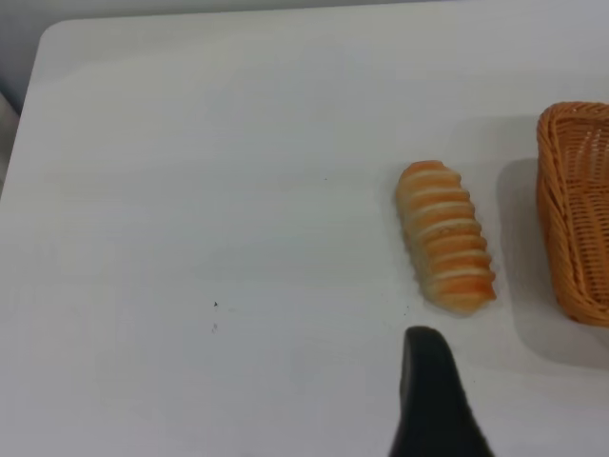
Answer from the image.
Q1. Less than 20 centimetres between the lens and the bread seen at (446, 239)?
A1. nope

Q2. Tell me the distance between the camera and the point at (129, 272). Give it in centimetres.
A2. Approximately 52.4 centimetres.

Q3. The point at (335, 434) vs the point at (263, 183): is the first one nearer the camera?
A3. yep

